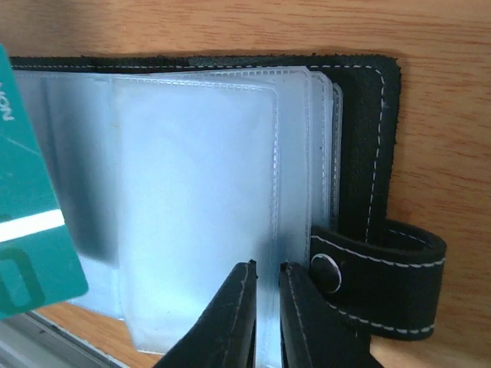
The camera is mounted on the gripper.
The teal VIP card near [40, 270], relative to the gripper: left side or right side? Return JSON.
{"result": "left"}

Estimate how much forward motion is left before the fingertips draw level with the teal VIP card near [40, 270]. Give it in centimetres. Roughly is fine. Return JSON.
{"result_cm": 1}

